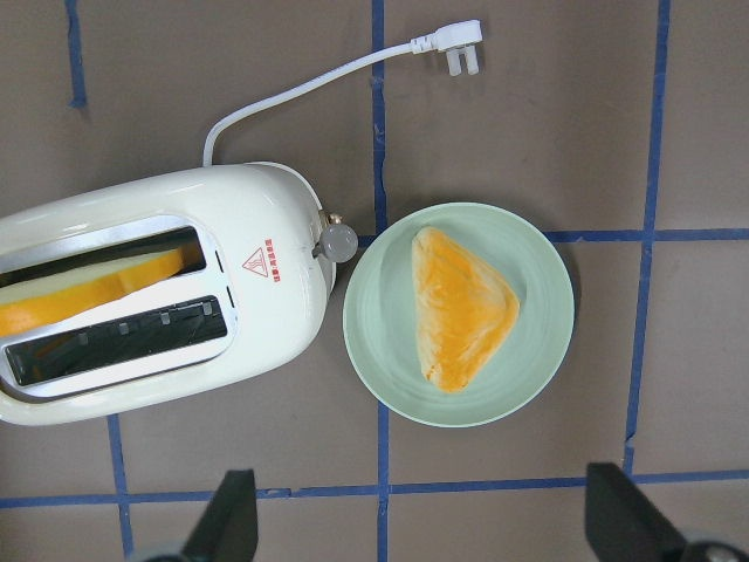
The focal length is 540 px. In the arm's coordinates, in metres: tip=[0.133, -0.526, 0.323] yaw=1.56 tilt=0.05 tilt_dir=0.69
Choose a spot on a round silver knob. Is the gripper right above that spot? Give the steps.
Round silver knob: at (339, 241)
Going straight down, the gripper lands at: (378, 299)
Gap right in the image ≈ -0.028 m
Gap up in the image ≈ 0.059 m
Image right, in the arm's axes = (cos(yaw), sin(yaw)) = (cos(1.56), sin(1.56)) = (0.011, 1.000)
Image up, in the arm's axes = (-sin(yaw), cos(yaw)) = (-1.000, 0.011)
Move = gap right * image right + gap up * image up = -0.028 * (0.011, 1.000) + 0.059 * (-1.000, 0.011) = (-0.059, -0.027) m
New position = tip + move = (0.133, -0.526) + (-0.059, -0.027) = (0.074, -0.553) m
Distance to move = sqrt((-0.059)^2 + (-0.027)^2) = 0.065 m
Lined up (within 0.02 m)? 0.065 >= 0.02, so no
